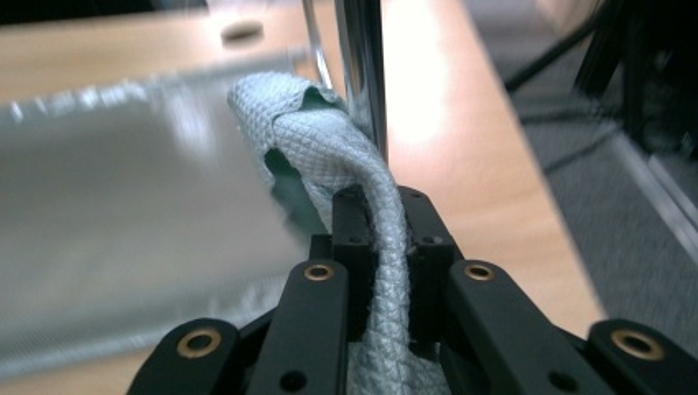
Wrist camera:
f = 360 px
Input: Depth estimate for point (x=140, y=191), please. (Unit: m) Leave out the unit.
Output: 0.246
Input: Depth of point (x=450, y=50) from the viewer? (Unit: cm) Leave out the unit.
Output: 33.3
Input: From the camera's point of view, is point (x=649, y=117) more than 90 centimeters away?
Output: Yes.
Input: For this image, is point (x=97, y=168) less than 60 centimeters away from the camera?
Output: Yes.
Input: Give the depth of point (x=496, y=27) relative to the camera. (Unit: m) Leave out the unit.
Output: 1.779
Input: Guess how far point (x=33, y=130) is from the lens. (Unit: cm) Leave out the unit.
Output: 31.5
